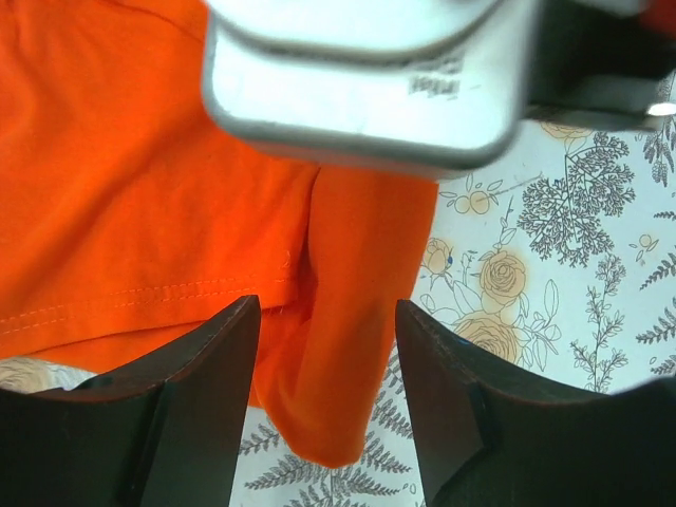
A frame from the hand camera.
Prompt: how far left or right do the fingers have to go to be in line with the orange t-shirt @ x=144, y=219
(in centimeters) Answer in JSON. Positive means right.
Response: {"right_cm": -8.8}

Prompt: I need the approach-axis distance from the fingertips to the orange t-shirt @ x=144, y=219. (in centimeters) Answer in JSON.
Response: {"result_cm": 5.8}

